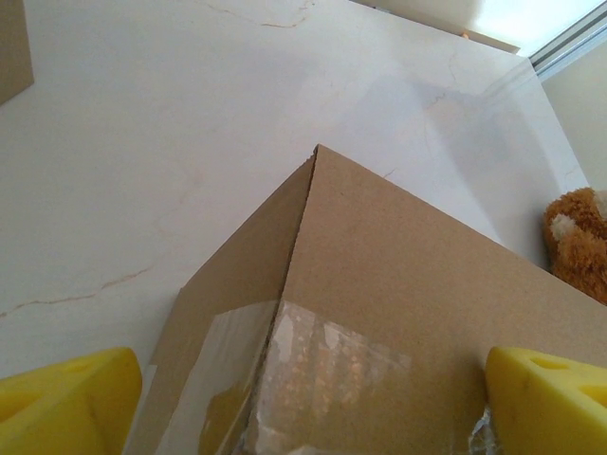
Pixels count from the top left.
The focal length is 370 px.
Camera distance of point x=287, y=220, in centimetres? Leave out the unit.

9.4

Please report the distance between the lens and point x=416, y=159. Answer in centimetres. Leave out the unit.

37.4

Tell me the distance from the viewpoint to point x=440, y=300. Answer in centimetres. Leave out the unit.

9.8

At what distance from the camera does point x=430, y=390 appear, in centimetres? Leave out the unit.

8.5

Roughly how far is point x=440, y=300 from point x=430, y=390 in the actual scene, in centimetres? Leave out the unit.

2.3

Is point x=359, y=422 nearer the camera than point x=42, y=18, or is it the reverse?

point x=359, y=422

